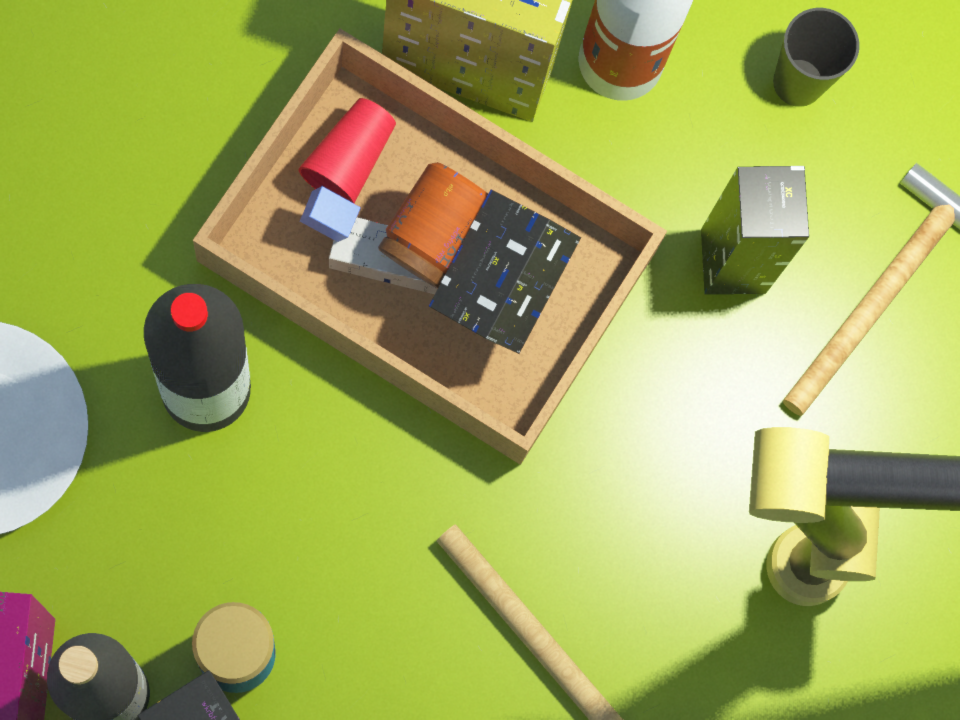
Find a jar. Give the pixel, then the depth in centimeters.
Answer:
(433,223), 215.5 centimeters

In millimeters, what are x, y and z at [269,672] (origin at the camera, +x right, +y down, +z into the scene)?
(-199, 296, 2156)

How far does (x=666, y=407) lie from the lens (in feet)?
7.415

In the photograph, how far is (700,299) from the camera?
7.506 ft

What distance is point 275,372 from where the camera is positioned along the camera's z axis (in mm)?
2240

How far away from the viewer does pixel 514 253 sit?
83.91 inches

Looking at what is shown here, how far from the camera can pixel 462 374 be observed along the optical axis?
88.57 inches

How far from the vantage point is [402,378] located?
7.208 ft

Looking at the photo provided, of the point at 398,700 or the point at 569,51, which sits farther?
the point at 569,51

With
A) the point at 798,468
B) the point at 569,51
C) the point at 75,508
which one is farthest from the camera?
the point at 569,51

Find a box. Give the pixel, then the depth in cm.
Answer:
(754,229), 209.0 cm

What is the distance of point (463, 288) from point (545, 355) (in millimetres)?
149

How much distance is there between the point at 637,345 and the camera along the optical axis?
227.2 cm

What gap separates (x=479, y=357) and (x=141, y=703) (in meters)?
0.474

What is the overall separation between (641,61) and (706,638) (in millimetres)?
565

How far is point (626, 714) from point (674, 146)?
578mm

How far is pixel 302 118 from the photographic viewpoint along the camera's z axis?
2280 millimetres

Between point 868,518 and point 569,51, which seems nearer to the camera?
point 868,518

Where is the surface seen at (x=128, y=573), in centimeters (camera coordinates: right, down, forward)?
(-33.8, 20.5, 218.5)
